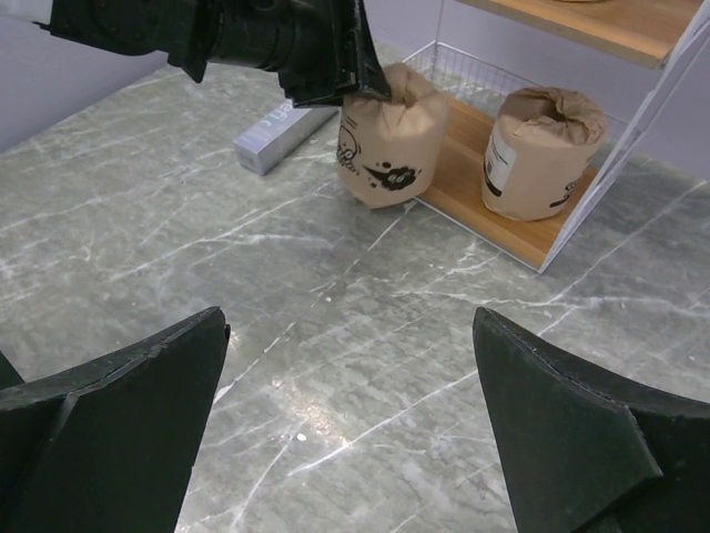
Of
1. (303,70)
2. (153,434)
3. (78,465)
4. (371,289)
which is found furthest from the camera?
(371,289)

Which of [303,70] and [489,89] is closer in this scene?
[303,70]

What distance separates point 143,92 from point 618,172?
699 mm

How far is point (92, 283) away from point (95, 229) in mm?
80

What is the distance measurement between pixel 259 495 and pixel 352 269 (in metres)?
0.239

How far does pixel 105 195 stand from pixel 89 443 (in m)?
0.567

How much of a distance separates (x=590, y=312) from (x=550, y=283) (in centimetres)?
4.9

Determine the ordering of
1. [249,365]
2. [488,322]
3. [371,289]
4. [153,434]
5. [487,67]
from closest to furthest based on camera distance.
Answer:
1. [153,434]
2. [488,322]
3. [249,365]
4. [371,289]
5. [487,67]

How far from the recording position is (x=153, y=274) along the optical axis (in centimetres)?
48.5

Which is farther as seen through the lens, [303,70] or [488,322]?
[303,70]

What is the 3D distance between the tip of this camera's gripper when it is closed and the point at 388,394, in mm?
280

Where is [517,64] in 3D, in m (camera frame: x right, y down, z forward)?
(0.229, -0.295, 0.642)

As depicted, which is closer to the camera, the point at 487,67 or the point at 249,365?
the point at 249,365

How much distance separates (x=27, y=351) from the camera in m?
0.434

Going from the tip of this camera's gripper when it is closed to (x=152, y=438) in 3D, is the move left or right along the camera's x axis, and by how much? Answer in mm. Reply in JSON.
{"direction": "left", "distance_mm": 43}

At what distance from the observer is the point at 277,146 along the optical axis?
22.41 inches

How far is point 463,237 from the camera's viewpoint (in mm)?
514

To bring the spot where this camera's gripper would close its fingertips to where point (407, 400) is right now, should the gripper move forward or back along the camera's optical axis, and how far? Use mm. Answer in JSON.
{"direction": "forward", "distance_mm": 256}

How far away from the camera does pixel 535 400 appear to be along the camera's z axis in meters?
0.094

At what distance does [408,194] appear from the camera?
19.94 inches

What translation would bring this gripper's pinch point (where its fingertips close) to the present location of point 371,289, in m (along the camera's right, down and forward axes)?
(0.014, 0.009, 0.325)

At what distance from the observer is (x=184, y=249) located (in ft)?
1.660

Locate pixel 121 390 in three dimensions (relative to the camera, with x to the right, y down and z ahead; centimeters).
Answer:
(-4.9, 2.5, 8.7)

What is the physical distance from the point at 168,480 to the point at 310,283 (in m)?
0.374

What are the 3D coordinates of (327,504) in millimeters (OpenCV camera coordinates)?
(-29, 198, 356)

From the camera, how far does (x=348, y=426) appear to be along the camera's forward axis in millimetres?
392

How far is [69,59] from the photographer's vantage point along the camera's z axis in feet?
2.093
